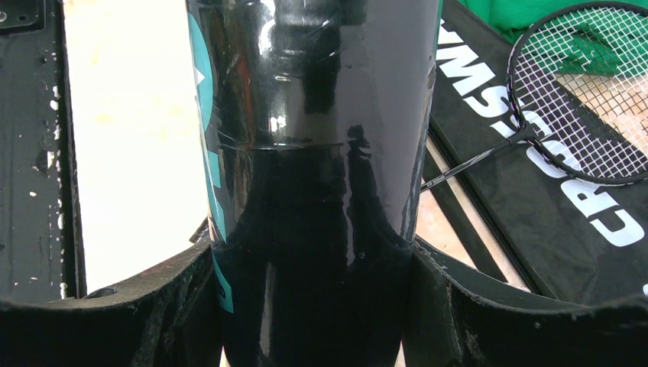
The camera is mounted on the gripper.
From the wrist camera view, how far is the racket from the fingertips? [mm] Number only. 388
